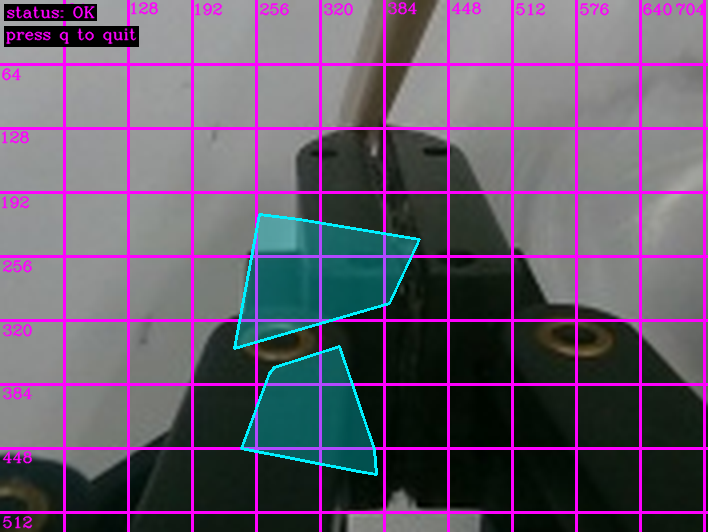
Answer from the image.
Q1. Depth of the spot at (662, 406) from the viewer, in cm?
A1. Somewhere near 6.9 centimetres.

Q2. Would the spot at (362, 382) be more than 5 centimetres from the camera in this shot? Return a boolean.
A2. True

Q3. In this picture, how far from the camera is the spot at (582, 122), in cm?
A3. The depth is 15.9 centimetres.

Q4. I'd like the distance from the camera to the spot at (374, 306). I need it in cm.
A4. Close to 8.4 centimetres.

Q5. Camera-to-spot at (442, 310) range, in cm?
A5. That's 8.3 centimetres.

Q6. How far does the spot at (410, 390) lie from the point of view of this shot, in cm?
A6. Roughly 8.7 centimetres.

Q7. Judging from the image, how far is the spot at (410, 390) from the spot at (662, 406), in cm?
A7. approx 2.6 centimetres

